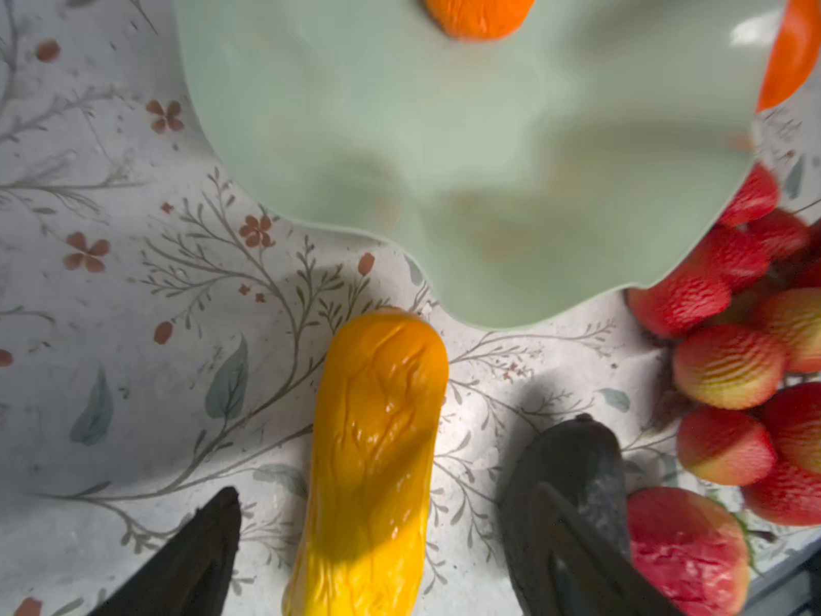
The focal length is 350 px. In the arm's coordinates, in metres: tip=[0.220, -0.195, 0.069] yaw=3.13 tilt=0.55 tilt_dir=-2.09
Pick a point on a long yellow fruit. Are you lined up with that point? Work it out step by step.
Long yellow fruit: at (382, 390)
Going straight down, the gripper lands at: (365, 478)
Error right in the image ≈ 0.006 m
Error up in the image ≈ 0.026 m
Image right, in the arm's axes = (cos(yaw), sin(yaw)) = (cos(3.13), sin(3.13)) = (-1.000, 0.012)
Image up, in the arm's axes = (-sin(yaw), cos(yaw)) = (-0.012, -1.000)
Move = error right × image right + error up × image up = 0.006 × (-1.000, 0.012) + 0.026 × (-0.012, -1.000) = (-0.006, -0.026) m
Target = tip + move = (0.220, -0.195) + (-0.006, -0.026) = (0.214, -0.221) m
Distance to move = √((-0.006)² + (-0.026)²) = 0.027 m
Lined up (within 0.02 m)? 0.027 ≥ 0.02, so no
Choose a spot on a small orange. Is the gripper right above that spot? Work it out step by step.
Small orange: at (471, 22)
Going straight down, the gripper lands at: (365, 478)
Error right in the image ≈ 0.049 m
Error up in the image ≈ 0.161 m
Image right, in the arm's axes = (cos(yaw), sin(yaw)) = (cos(3.13), sin(3.13)) = (-1.000, 0.012)
Image up, in the arm's axes = (-sin(yaw), cos(yaw)) = (-0.012, -1.000)
Move = error right × image right + error up × image up = 0.049 × (-1.000, 0.012) + 0.161 × (-0.012, -1.000) = (-0.051, -0.160) m
Target = tip + move = (0.220, -0.195) + (-0.051, -0.160) = (0.169, -0.355) m
Distance to move = √((-0.051)² + (-0.160)²) = 0.168 m
Lined up (within 0.02 m)? 0.168 ≥ 0.02, so no
